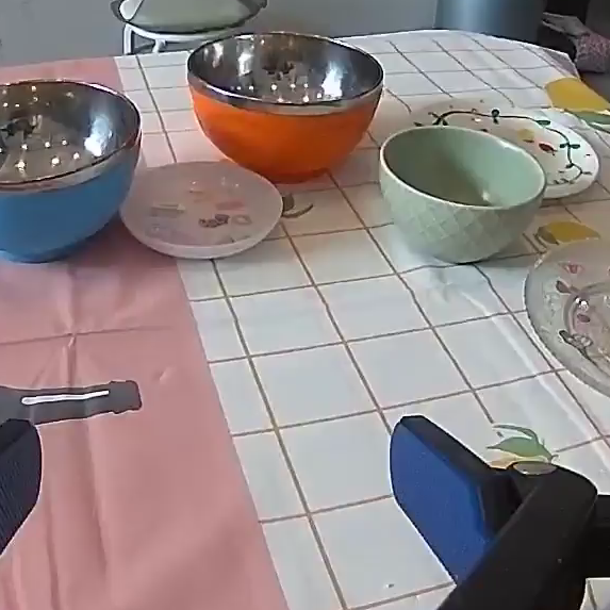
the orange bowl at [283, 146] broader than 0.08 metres yes
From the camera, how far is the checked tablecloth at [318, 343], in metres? 0.379 metres
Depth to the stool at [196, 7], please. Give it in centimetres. 140.0 centimetres
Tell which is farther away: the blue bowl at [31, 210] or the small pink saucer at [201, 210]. the small pink saucer
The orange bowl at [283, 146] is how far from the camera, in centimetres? 46.3 centimetres
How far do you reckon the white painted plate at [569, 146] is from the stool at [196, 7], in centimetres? 97.6 centimetres
